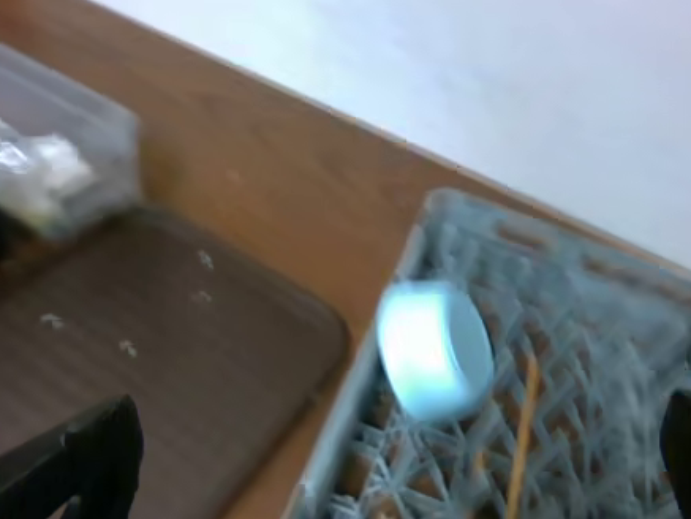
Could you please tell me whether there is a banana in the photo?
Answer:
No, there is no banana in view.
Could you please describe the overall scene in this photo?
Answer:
The photo looks down at a brown wooden surface beside a plain white area, with a dark brown tray on the left and a grey lattice basket on the right. A pale blue, round object and a thin orange-brown stick are in the basket, and a clear plastic container sits at the upper left. Black gripper parts show at the lower edges, and the image is somewhat blurry.
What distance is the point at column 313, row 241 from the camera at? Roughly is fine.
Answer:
59 cm.
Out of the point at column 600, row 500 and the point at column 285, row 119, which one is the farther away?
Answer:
That's the point at column 285, row 119.
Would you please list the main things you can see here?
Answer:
I can see a dark brown tray, a clear plastic container, a grey lattice basket, a pale blue round object, a thin orange-brown stick and black gripper parts.
